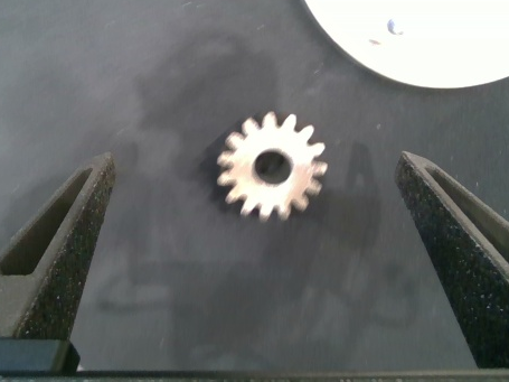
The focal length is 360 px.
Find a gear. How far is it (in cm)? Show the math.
Position in the image: (275, 140)
Edges: (258, 208), (287, 118)
Apparent size = sqrt((287 - 258)^2 + (208 - 118)^2) = 95 px
Real size ≈ 3.7 cm
Distance = focal length * real size / apparent size = 360 * 3.7 / 95 = 14.0 cm
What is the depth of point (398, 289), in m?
0.18
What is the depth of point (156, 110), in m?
0.16
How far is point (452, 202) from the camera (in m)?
0.10
